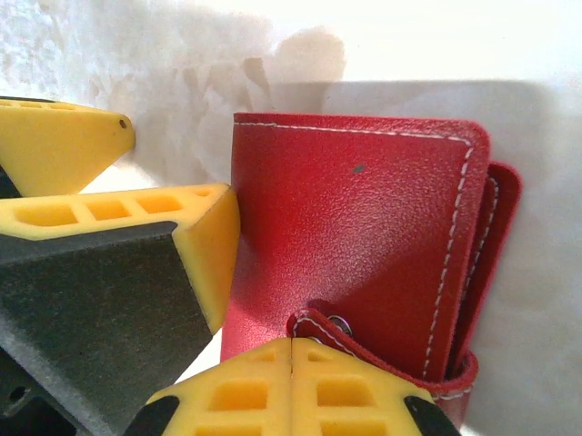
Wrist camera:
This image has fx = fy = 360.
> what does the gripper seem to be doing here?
Reaching to grasp an item
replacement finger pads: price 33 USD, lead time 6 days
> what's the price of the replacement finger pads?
The replacement finger pads cost 33 USD.
> How much farther away does the point at (158,100) sit than the point at (503,267)? Use a full sentence.
The depth of the point at (158,100) exceeds that of the point at (503,267) by 80 millimeters.
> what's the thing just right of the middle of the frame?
A wallet or card holder
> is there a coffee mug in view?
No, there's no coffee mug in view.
